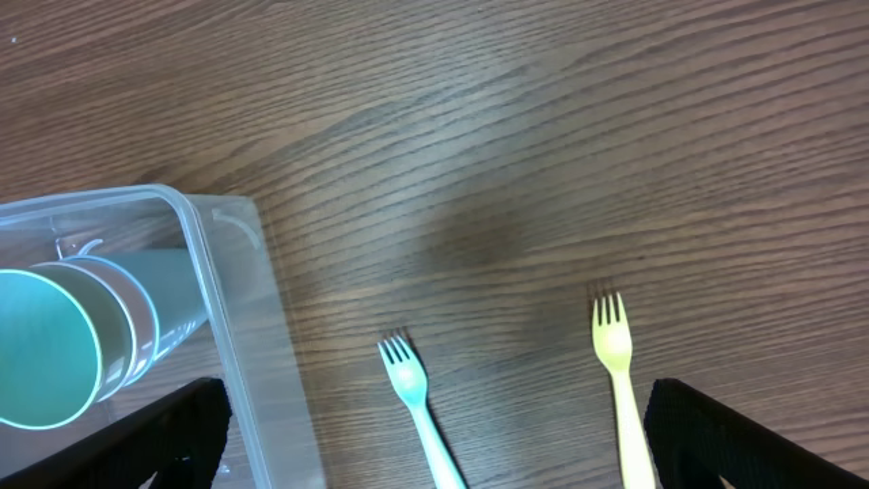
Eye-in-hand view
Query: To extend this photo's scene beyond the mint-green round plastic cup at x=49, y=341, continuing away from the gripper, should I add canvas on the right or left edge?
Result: left
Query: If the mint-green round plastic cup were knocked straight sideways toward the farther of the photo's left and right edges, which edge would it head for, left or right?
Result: right
